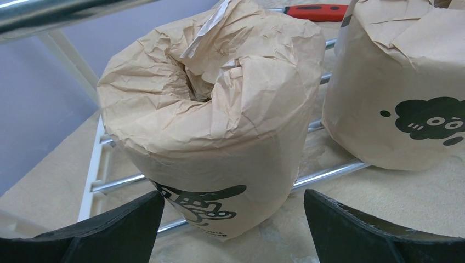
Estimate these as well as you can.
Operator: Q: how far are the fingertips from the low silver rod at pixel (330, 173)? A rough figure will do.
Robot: 5 inches.
